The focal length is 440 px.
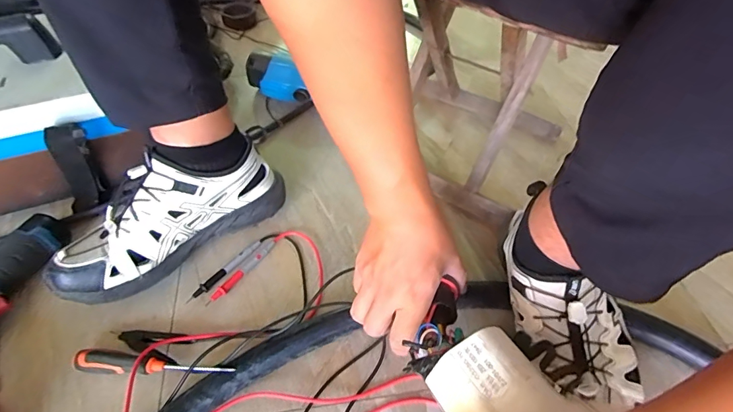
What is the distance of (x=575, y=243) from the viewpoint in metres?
0.302

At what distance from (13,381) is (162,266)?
0.178 meters

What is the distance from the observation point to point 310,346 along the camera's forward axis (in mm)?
450

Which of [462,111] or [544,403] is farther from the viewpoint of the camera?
[462,111]

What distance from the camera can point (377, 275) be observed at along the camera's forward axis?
391mm

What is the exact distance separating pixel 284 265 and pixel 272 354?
0.128 meters

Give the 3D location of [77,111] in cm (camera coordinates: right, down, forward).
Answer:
(-34.4, -11.3, 51.8)

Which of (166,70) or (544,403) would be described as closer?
(544,403)

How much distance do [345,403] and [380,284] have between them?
0.449 ft

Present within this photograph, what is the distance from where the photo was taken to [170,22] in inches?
15.36

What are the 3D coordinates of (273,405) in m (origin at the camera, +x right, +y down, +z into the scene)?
(-0.093, 0.198, 0.432)

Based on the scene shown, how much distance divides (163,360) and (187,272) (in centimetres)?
12.0

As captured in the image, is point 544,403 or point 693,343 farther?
point 693,343

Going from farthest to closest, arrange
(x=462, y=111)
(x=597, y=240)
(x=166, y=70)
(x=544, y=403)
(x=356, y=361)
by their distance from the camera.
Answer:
1. (x=462, y=111)
2. (x=356, y=361)
3. (x=166, y=70)
4. (x=544, y=403)
5. (x=597, y=240)

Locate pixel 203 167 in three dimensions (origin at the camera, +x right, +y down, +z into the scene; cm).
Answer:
(-18.1, -4.3, 48.5)

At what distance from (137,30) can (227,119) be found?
0.133 m

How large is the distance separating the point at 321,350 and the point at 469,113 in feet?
1.539

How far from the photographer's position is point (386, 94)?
0.988ft

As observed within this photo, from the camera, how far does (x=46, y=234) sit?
0.521 meters

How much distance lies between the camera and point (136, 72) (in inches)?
16.15

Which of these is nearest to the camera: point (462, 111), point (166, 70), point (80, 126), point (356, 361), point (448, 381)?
point (448, 381)

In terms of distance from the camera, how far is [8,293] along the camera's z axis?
1.616 ft

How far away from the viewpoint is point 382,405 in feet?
1.412
